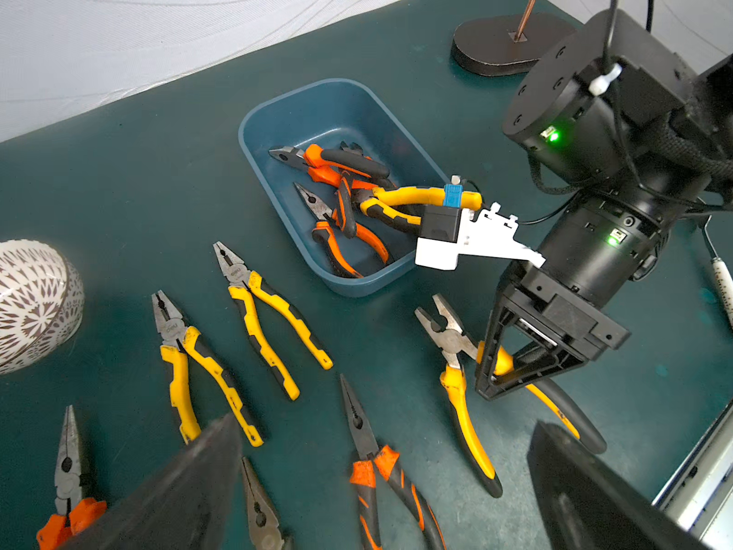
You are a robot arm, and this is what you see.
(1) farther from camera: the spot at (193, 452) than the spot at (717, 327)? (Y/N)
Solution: N
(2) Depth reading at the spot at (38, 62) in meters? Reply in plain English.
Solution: Somewhere near 0.379 m.
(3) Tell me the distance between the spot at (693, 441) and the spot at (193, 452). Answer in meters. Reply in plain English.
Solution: Around 0.407 m.
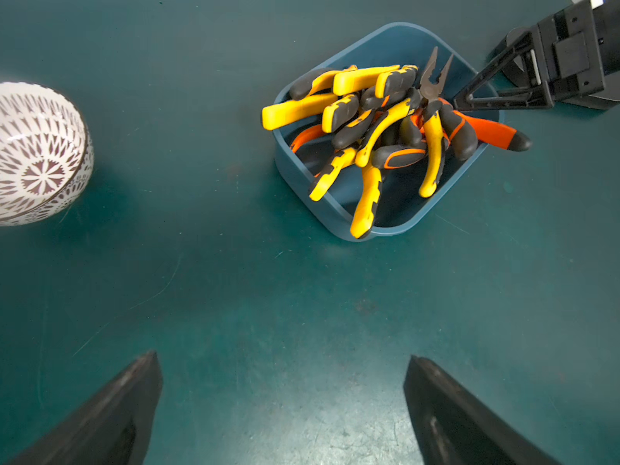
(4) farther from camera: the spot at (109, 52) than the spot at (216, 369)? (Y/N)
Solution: Y
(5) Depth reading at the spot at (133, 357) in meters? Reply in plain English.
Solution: Somewhere near 0.201 m.
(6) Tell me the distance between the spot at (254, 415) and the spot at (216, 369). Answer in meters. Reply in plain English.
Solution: Around 0.046 m.
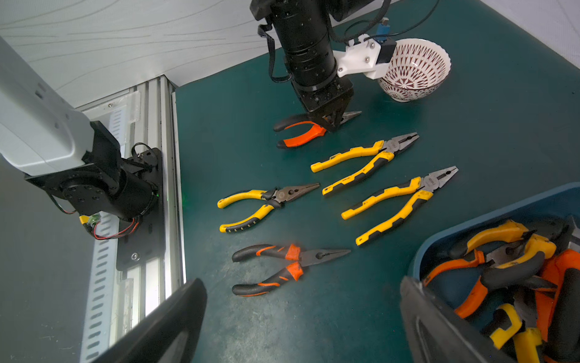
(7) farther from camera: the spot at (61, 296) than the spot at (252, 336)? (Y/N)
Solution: Y
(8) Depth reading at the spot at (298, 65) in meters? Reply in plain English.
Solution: Somewhere near 0.252 m.
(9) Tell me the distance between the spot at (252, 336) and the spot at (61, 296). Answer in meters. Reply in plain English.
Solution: Around 0.312 m.
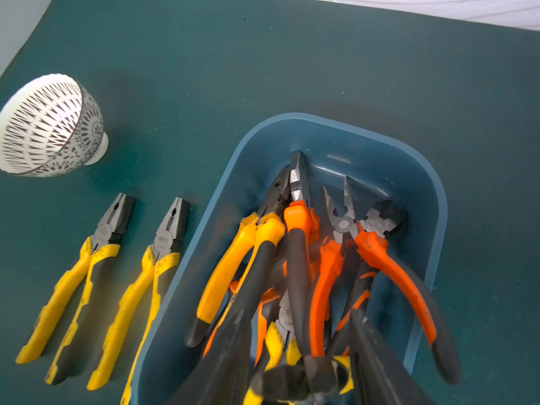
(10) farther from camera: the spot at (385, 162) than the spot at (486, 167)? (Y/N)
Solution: N
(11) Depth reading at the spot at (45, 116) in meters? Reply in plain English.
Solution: Somewhere near 0.303 m.
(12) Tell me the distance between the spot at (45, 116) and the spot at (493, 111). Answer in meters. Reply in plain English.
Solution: Around 0.517 m.
